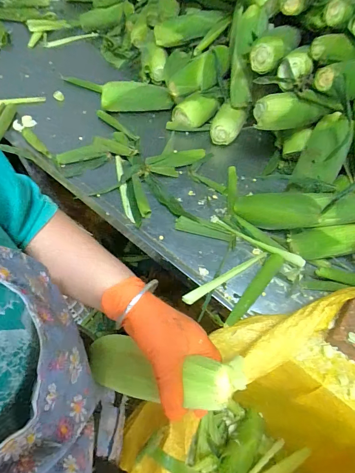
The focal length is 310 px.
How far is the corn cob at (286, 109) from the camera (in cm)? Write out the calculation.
Edge pixels: (254, 118), (328, 110)
True size ~ 15.8 cm
Apparent size = sqrt((328 - 254)**2 + (118 - 110)**2) = 74 px
Depth = focal length * true size / apparent size = 310 * 15.8 / 74 = 66.2 cm
